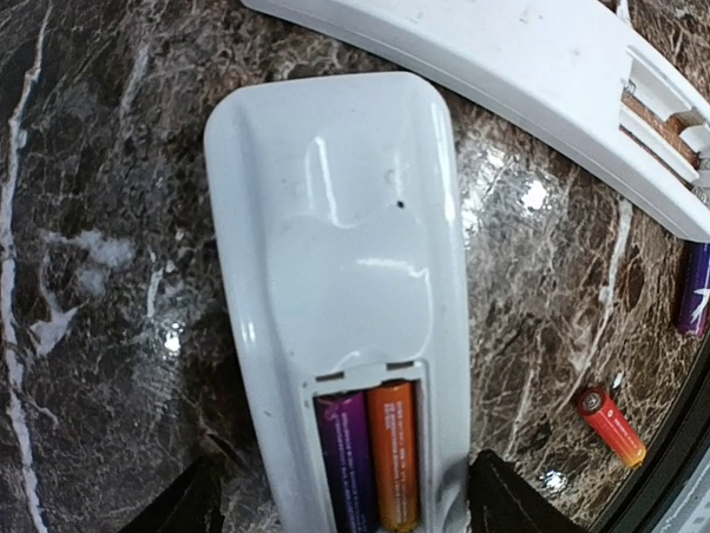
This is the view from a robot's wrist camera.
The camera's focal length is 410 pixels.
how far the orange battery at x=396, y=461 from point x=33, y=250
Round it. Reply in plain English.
The distance of the orange battery at x=396, y=461 from point x=33, y=250 is about 4 inches.
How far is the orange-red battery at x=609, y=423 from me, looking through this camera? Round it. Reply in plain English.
The orange-red battery at x=609, y=423 sits 4 inches from the camera.
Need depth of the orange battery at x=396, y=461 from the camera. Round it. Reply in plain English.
Looking through the camera, the orange battery at x=396, y=461 is about 3 inches away.
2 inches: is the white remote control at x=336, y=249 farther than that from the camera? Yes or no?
Yes
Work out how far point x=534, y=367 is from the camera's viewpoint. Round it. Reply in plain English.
In this image, the depth of point x=534, y=367 is roughly 4 inches.
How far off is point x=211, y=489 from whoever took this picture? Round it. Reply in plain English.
The estimated depth of point x=211, y=489 from the camera is 3 inches.
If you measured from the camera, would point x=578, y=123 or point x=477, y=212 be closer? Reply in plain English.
Of point x=578, y=123 and point x=477, y=212, the shallower in depth is point x=578, y=123.
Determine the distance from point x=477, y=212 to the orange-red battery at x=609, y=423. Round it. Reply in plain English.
Between point x=477, y=212 and the orange-red battery at x=609, y=423, the distance is 3 inches.
